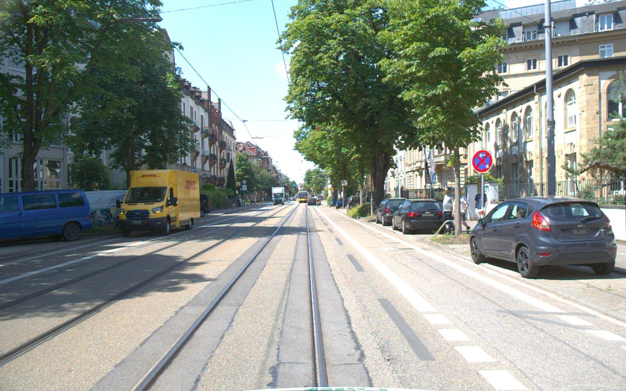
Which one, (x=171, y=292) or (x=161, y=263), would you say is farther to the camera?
(x=161, y=263)

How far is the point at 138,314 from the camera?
22.8 ft

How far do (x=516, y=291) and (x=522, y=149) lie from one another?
1194 inches

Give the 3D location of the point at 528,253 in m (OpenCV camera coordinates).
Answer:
(3.95, 1.10, 9.90)

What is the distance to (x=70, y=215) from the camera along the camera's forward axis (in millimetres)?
20361

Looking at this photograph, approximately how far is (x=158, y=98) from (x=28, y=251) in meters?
17.3

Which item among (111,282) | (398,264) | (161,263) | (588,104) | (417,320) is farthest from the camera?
(588,104)

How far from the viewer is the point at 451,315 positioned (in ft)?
21.9

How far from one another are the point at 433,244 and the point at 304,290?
9.06 m

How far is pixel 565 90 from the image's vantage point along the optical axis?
3029 centimetres

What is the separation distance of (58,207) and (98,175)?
70.2 ft

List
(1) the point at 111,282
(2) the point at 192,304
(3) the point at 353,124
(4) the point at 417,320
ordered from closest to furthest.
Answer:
1. (4) the point at 417,320
2. (2) the point at 192,304
3. (1) the point at 111,282
4. (3) the point at 353,124

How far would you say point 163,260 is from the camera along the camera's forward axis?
12968 mm

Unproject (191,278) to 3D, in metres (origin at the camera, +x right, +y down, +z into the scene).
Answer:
(-2.41, 1.56, 10.02)

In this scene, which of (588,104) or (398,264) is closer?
(398,264)

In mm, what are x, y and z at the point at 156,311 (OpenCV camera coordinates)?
(-2180, 1535, 7080)

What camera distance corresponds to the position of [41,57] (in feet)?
59.7

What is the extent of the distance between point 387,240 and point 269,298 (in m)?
11.3

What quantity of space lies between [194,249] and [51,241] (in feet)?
26.1

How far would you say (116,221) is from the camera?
80.7ft

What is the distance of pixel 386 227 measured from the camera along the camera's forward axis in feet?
86.3

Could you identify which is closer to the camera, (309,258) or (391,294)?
(391,294)

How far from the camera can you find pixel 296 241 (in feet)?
59.0
